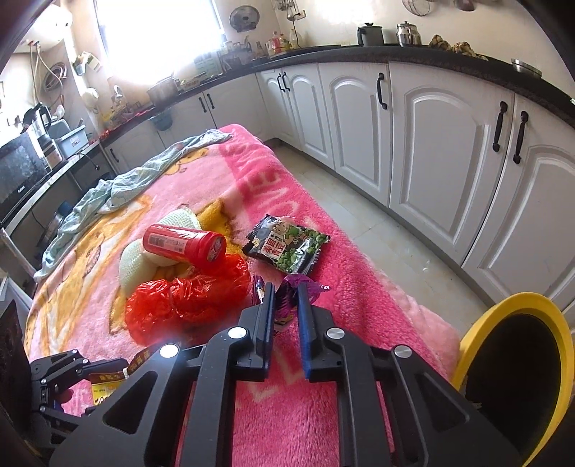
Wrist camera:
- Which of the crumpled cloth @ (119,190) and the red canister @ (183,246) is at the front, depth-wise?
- The red canister
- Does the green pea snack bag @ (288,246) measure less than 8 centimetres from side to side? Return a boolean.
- True
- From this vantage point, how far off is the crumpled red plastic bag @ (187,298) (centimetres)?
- Roughly 14.7 centimetres
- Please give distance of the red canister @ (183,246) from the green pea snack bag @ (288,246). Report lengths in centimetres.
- Roughly 9.4 centimetres
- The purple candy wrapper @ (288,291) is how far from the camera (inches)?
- Roughly 5.0 inches
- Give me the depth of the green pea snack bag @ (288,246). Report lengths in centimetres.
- Roughly 20.6 centimetres
